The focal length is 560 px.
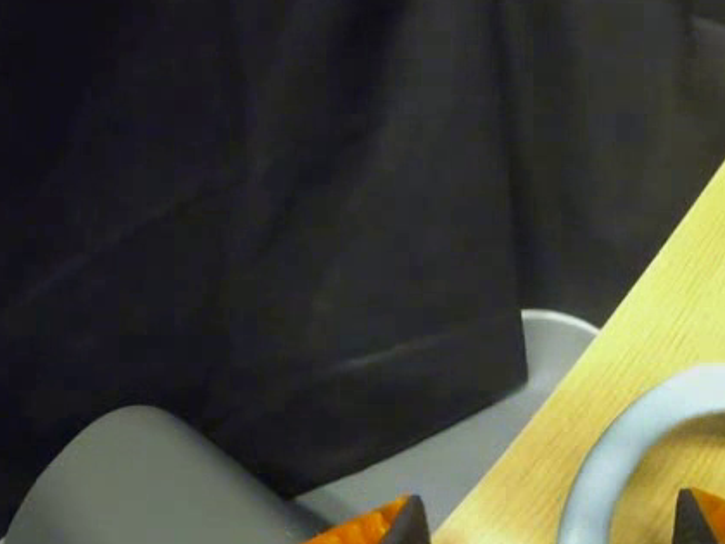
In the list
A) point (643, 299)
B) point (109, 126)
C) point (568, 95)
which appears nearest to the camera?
point (643, 299)

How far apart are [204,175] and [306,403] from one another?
1.455 feet

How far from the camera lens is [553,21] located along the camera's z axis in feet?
1.835

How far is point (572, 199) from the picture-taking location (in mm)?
738

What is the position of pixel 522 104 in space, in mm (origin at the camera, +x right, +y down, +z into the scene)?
(191, -244, 653)

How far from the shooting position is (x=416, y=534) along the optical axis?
12.8 centimetres

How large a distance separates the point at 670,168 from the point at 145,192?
623 millimetres

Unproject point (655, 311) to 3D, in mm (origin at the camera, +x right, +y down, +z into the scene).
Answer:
(120, 19, 206)

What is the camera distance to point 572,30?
0.554 m

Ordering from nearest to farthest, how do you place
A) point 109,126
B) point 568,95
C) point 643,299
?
point 643,299
point 109,126
point 568,95

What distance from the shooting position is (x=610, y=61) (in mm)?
557

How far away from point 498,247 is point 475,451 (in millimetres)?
476

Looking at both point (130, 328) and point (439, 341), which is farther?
point (439, 341)

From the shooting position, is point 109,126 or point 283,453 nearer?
point 109,126

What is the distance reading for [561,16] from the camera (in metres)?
0.548

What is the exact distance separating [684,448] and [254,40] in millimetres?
522

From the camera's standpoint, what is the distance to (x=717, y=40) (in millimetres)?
466

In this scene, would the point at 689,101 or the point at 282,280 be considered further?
the point at 282,280

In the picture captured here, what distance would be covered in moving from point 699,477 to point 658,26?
0.566 meters

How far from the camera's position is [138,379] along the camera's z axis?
2.219 feet

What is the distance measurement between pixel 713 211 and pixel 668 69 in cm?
39.3

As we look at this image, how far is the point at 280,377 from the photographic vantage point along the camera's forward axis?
31.30 inches

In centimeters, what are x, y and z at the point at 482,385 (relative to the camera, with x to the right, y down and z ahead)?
(21.0, 23.5, 96.4)
